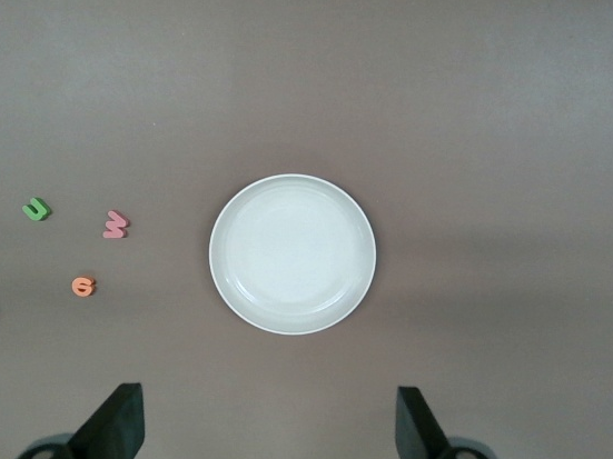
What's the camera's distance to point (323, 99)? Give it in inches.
19.6
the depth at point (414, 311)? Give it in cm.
54.9
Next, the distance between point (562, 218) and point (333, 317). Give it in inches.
12.0
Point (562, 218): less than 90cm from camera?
yes
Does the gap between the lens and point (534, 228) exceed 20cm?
yes
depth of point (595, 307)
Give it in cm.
54.7
